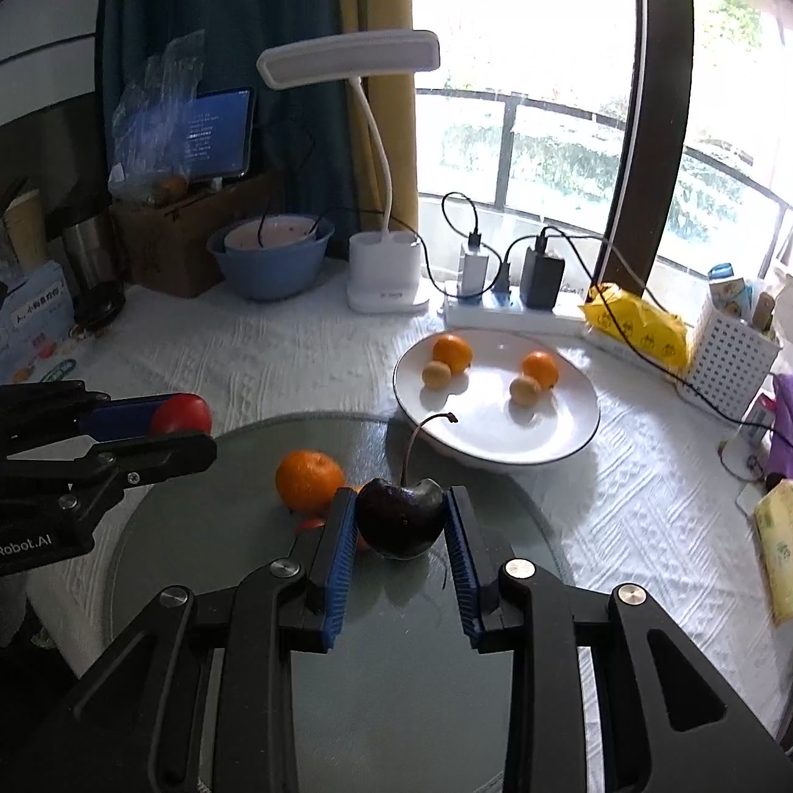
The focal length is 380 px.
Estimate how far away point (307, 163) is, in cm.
47.7
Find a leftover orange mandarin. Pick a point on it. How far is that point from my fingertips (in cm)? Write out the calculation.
Where the fingertips would meet: at (402, 501), depth ≈ 12.9 cm
Leftover orange mandarin: at (309, 479), depth ≈ 22.1 cm
Forward = object depth - fingertip depth = 22.1 - 12.9 = 9.2 cm
Right of the fingertips ≈ -5.6 cm
Down from the fingertips ≈ 1.3 cm
Total distance = √(forward² + right² + down²) = √(9.2² + (-5.6)² + 1.3²) = 10.8 cm
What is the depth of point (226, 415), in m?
0.308
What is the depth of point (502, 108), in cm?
130.8
